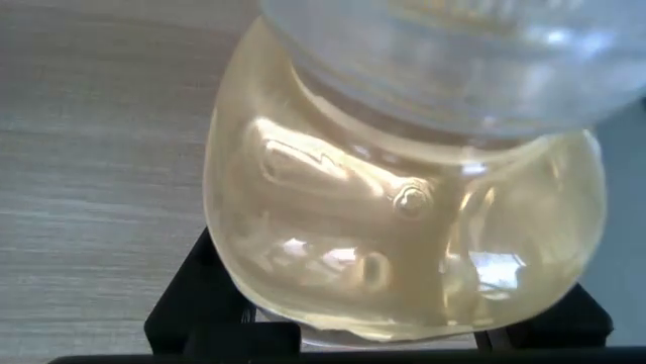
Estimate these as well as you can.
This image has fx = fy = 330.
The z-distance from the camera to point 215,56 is 272 mm.
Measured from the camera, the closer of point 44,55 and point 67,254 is point 67,254.
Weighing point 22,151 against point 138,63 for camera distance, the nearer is point 22,151.
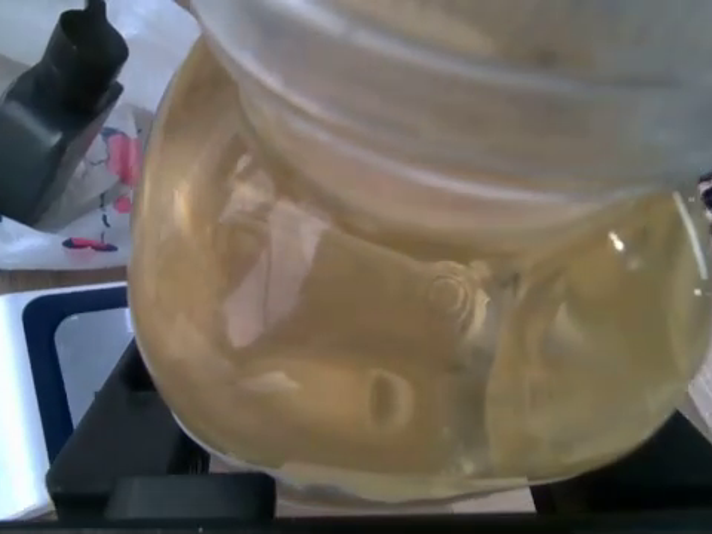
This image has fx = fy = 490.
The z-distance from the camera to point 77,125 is 230 mm.
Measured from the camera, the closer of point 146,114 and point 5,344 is point 5,344.
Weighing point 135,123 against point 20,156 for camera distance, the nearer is point 20,156.
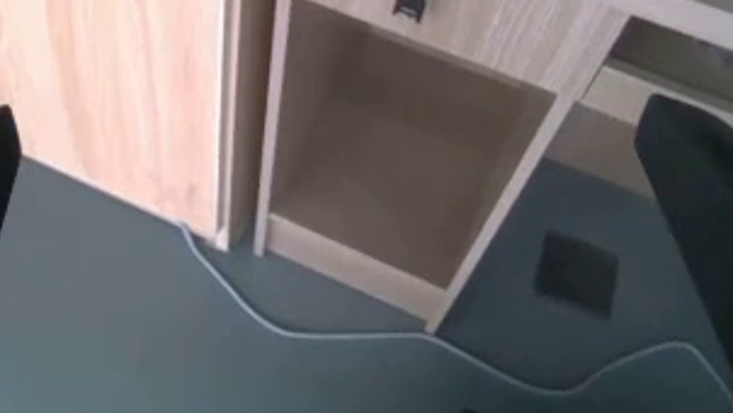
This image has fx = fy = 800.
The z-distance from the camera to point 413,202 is 1080 mm.
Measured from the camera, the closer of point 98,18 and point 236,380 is point 98,18.
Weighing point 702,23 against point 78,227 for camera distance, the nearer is point 702,23.
